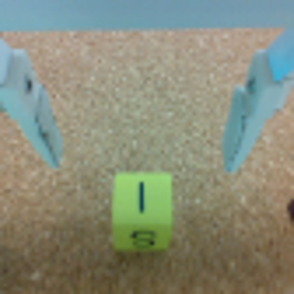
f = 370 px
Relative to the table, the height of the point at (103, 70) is 0 millimeters.
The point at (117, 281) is 0 millimeters above the table.
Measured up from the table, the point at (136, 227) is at 31 millimeters.
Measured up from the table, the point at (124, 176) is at 37 millimeters.
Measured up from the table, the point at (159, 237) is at 20 millimeters.
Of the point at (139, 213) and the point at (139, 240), the point at (139, 213) is higher.
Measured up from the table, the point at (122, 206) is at 37 millimeters.
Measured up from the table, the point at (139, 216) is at 35 millimeters.
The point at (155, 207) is 37 millimeters above the table.
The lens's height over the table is 216 millimeters.
